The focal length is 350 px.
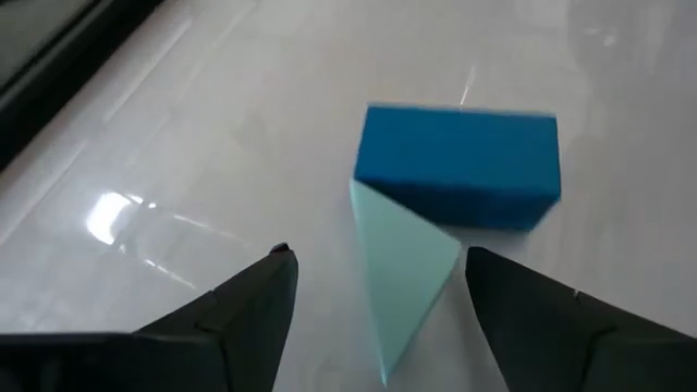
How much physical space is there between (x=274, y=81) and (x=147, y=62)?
73 millimetres

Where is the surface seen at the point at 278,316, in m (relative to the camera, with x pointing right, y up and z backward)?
(-0.018, -0.029, -0.087)

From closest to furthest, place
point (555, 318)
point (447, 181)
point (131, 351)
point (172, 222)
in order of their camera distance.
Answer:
point (131, 351)
point (555, 318)
point (447, 181)
point (172, 222)

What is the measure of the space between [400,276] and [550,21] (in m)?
0.143

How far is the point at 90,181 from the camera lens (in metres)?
0.148

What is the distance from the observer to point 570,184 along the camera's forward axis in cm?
12.2

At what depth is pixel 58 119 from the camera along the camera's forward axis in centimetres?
16.9

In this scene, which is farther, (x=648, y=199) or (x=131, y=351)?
(x=648, y=199)

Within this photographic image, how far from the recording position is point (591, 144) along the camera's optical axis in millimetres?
128

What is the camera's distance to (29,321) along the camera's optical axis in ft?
0.409

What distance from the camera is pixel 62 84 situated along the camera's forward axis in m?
0.178

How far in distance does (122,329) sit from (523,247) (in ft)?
0.453

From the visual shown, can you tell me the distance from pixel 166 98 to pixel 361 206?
12.3cm

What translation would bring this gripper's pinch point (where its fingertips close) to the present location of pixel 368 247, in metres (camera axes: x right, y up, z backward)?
(-0.006, 0.007, 0.018)

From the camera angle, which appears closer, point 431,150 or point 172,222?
point 431,150

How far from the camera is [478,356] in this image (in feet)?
0.335

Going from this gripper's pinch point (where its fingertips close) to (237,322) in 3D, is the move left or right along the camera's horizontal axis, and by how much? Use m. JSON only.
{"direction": "left", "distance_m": 0.031}

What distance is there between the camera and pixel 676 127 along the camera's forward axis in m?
0.126

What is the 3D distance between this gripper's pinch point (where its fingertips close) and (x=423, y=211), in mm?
20

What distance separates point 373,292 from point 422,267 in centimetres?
1.4

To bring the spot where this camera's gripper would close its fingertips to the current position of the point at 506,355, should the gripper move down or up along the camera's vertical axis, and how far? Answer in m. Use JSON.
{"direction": "down", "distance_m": 0.019}

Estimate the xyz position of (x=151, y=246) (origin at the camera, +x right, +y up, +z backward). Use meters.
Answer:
(-0.075, -0.018, -0.131)

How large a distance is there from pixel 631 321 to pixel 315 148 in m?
0.110

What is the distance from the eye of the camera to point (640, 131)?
0.127m

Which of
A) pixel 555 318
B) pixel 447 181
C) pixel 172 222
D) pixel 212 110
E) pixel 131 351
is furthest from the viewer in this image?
pixel 212 110

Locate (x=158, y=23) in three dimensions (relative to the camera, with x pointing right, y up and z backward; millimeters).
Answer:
(-106, 97, -192)

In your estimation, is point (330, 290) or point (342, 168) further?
point (342, 168)
